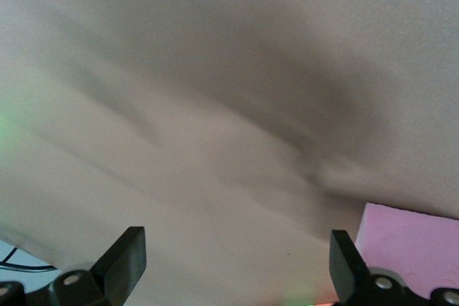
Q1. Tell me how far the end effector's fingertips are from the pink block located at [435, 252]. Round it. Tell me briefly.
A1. From the end effector fingertips to the pink block located at [435, 252] it is 0.09 meters.

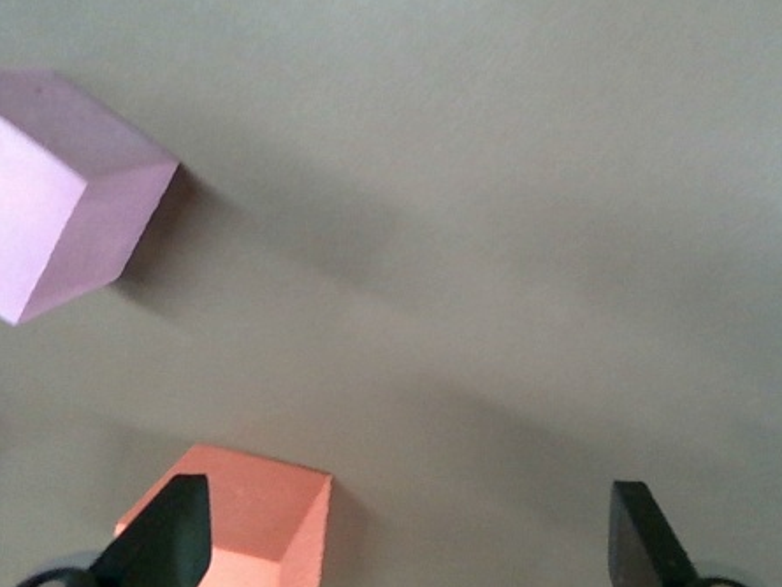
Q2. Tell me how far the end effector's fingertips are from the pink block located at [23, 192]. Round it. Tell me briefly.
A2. From the end effector fingertips to the pink block located at [23, 192] it is 0.16 meters.

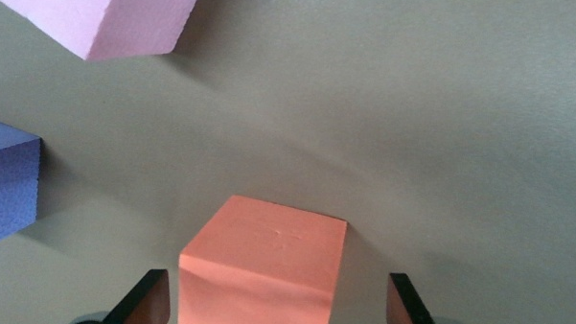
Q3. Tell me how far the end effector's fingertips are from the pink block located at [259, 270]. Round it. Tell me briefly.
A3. From the end effector fingertips to the pink block located at [259, 270] it is 0.03 meters.

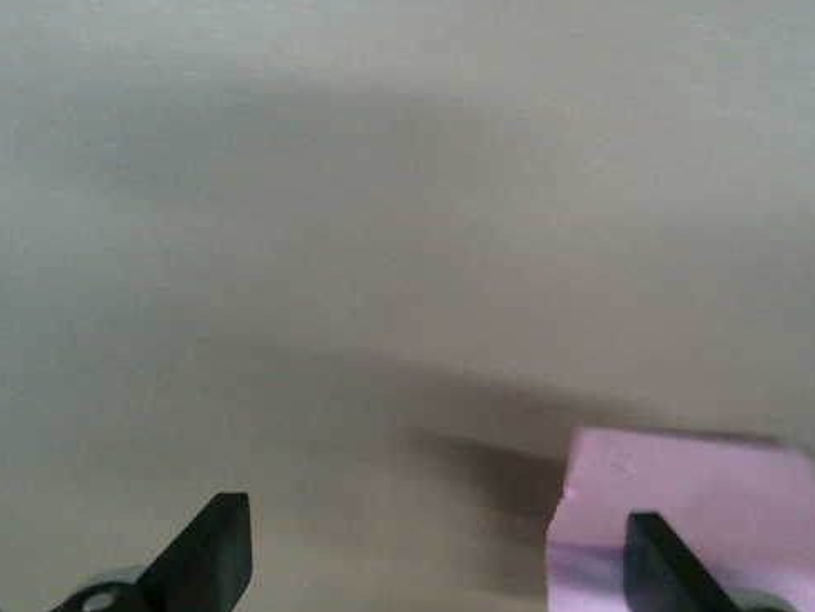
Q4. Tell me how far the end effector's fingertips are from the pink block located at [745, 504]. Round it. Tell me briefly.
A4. From the end effector fingertips to the pink block located at [745, 504] it is 0.08 meters.

